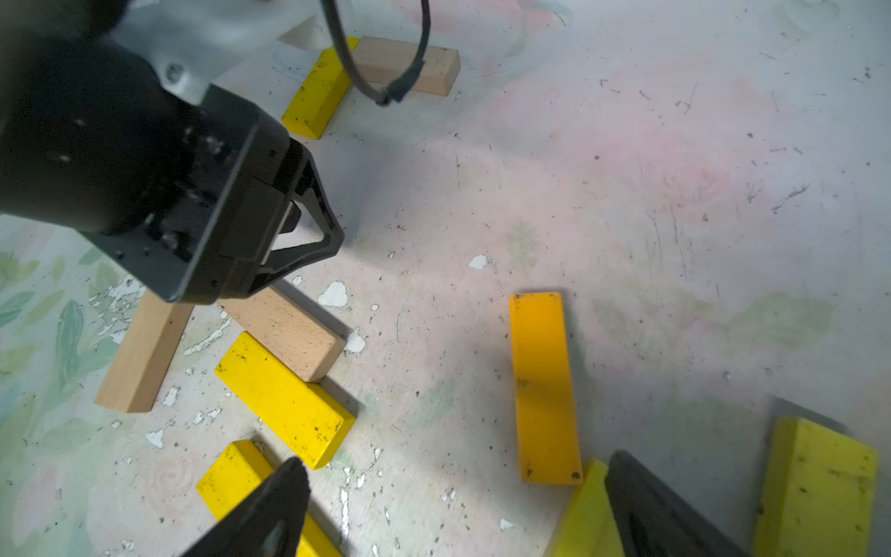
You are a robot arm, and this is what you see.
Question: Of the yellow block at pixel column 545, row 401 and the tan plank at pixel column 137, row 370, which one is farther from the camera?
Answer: The tan plank, by depth.

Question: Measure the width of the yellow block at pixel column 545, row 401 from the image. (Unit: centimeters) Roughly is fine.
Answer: Around 3 cm, I'd say.

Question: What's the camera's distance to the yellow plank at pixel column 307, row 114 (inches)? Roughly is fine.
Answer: 10 in, roughly.

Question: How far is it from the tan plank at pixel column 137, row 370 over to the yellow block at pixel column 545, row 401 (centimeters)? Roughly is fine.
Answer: 26 cm

